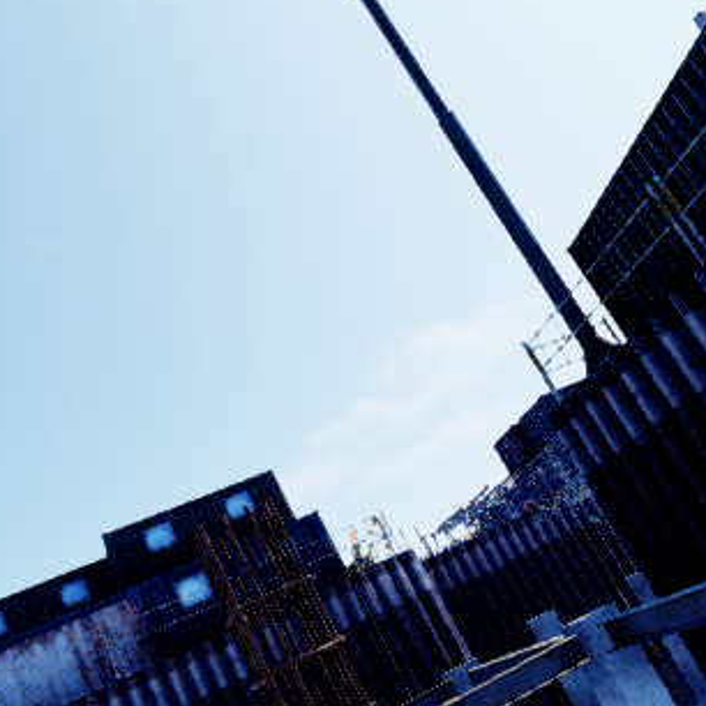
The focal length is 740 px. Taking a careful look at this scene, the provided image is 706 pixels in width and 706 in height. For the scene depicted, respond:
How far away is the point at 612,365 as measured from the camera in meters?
11.6

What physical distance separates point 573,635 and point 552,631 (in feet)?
36.2

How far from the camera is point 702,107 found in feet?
35.7

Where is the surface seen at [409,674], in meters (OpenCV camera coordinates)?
(1.46, 8.35, 17.84)

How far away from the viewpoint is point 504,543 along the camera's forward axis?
24796 mm

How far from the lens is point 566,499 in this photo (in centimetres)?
2372

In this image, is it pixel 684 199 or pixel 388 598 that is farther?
pixel 388 598

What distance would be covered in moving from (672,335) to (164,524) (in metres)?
17.8

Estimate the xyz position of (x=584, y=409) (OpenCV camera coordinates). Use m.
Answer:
(3.80, 1.06, 12.41)

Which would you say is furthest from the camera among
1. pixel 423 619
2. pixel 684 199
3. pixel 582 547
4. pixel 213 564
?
pixel 582 547

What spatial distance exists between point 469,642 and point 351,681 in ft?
67.7

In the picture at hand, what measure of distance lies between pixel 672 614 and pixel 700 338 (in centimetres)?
362

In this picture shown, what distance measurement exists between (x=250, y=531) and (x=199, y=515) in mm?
1779

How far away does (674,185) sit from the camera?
38.3 ft

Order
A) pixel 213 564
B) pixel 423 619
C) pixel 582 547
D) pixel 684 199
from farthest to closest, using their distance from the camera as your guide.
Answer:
pixel 582 547
pixel 423 619
pixel 684 199
pixel 213 564

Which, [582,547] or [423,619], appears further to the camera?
[582,547]

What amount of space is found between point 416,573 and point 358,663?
2.96 meters

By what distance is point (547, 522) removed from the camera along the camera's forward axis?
25613 mm

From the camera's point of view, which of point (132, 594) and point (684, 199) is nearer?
point (684, 199)

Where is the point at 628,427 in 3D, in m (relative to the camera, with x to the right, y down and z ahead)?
(4.18, 1.25, 11.42)

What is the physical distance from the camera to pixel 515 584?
24.2 metres

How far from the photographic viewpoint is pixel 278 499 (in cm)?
2487

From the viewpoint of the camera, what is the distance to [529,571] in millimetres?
24530
